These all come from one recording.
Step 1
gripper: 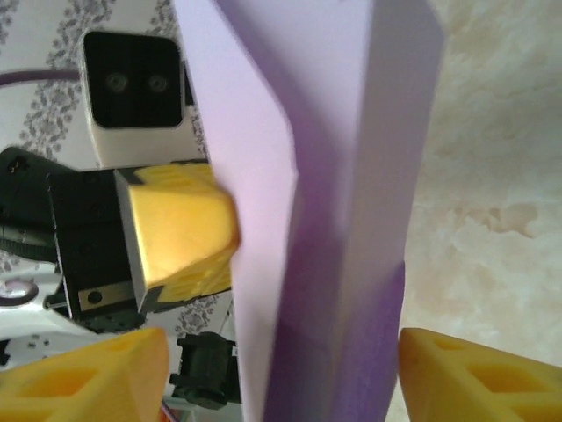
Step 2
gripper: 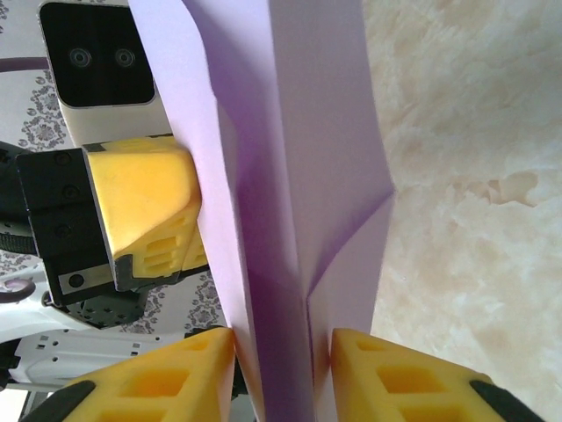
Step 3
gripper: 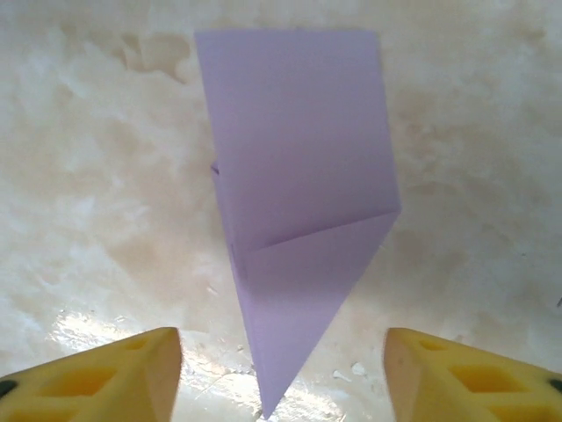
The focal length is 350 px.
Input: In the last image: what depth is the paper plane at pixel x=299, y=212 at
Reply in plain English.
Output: It's roughly 0.191 m from the lens.
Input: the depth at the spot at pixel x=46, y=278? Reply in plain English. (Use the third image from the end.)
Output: It's 0.294 m away.
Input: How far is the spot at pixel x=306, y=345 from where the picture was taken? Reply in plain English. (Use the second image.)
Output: Somewhere near 0.078 m.
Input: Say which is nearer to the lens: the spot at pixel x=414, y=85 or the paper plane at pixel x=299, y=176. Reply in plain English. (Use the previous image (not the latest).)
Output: The paper plane at pixel x=299, y=176 is closest.
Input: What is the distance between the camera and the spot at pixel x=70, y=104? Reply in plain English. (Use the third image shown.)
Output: It's about 0.194 m away.
